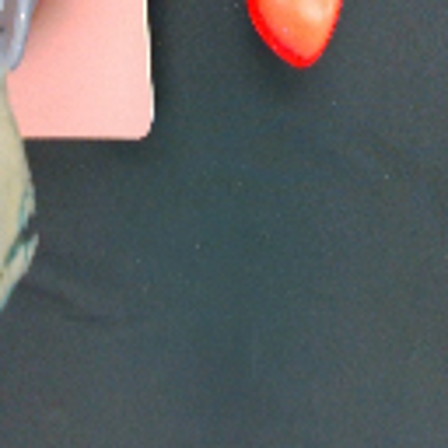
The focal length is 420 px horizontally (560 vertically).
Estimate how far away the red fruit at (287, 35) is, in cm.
24.0
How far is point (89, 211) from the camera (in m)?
0.326
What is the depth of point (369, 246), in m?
0.336
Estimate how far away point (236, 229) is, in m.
0.332
